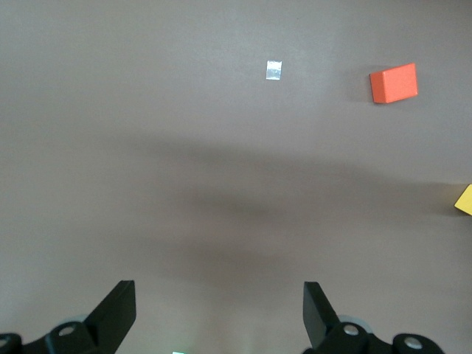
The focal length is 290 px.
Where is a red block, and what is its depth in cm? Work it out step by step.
Location: (394, 84)
Edge pixels: (390, 69), (398, 99)
Span in pixels = √((398 − 390)² + (99 − 69)²) = 31 px
Physical span ≈ 5.0 cm
Distance = focal length × physical span ÷ span in pixels = 290 × 5.0 ÷ 31 = 46.8 cm
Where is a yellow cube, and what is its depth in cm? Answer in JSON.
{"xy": [461, 203], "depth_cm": 53.2}
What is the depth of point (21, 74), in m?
0.50
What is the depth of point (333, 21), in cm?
46.0
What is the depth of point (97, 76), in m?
0.49
